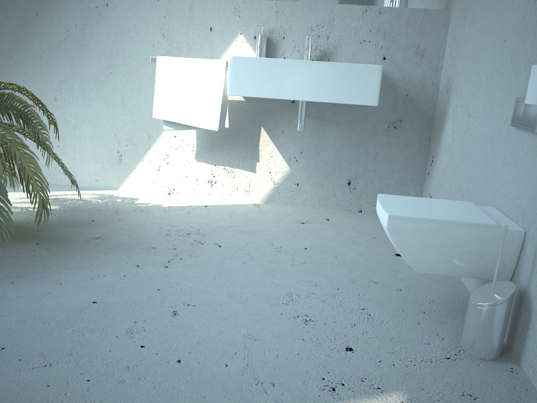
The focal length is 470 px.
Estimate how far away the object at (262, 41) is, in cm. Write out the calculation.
Endpoints: (263, 25), (261, 57)
True size ≈ 19.2 cm
Size in the image = √((263 − 261)² + (57 − 25)²) = 32 px
Depth = focal length × true size / size in the image = 470 × 19.2 / 32 = 282.0 cm
